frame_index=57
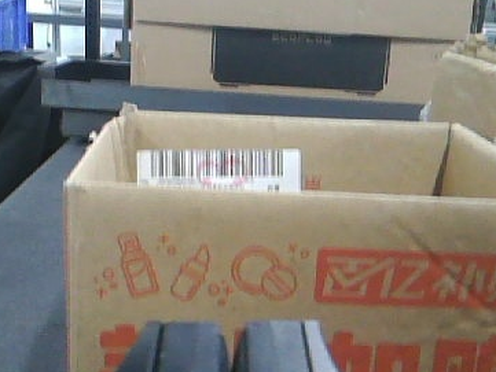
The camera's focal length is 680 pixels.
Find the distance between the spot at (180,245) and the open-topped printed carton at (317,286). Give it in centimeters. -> 5 cm
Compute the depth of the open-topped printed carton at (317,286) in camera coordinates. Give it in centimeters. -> 24 cm
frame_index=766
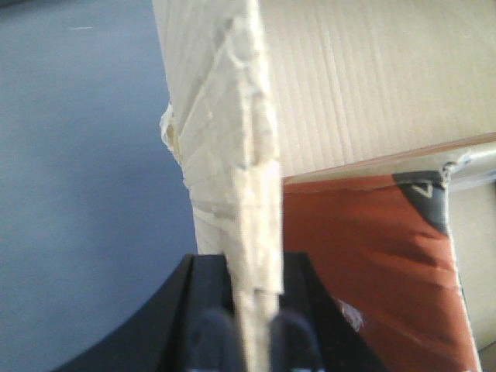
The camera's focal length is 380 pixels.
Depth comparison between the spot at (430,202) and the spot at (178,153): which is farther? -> the spot at (178,153)
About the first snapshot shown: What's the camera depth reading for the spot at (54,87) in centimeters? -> 90 cm
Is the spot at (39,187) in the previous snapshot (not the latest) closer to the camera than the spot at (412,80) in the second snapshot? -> no
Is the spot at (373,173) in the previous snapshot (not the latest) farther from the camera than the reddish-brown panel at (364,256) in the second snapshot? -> yes
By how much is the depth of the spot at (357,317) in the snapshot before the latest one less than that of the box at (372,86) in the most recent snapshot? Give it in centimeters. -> 5 cm
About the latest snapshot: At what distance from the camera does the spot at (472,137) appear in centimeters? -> 30 cm
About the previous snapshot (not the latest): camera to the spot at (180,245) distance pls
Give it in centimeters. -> 23 cm
